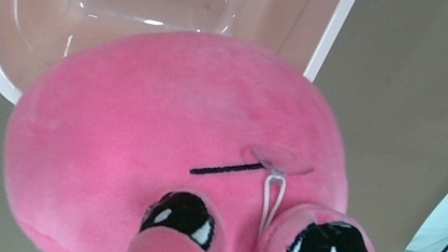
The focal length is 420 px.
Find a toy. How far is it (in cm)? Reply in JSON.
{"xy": [174, 162], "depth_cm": 19.0}
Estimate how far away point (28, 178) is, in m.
0.20
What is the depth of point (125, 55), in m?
0.22
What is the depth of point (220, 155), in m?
0.19
